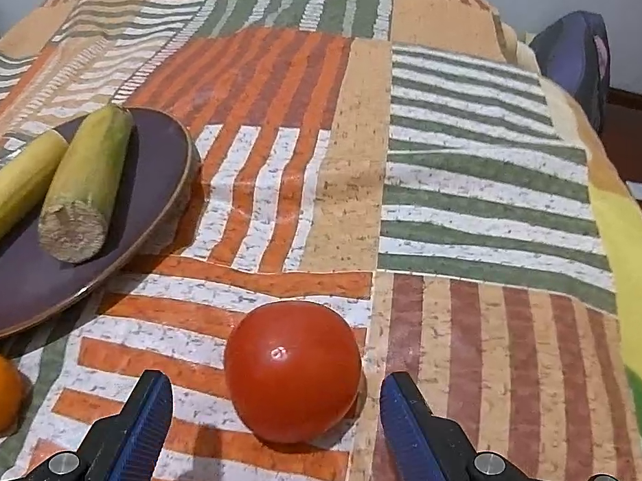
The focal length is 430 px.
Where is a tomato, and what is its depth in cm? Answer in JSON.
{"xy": [291, 354], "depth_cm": 12.2}
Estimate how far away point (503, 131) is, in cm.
23.9
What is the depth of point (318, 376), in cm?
12.0
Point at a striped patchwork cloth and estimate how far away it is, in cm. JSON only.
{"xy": [394, 165], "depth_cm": 20.7}
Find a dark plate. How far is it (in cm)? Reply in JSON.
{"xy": [20, 285], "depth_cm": 19.5}
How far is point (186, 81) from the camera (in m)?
0.308
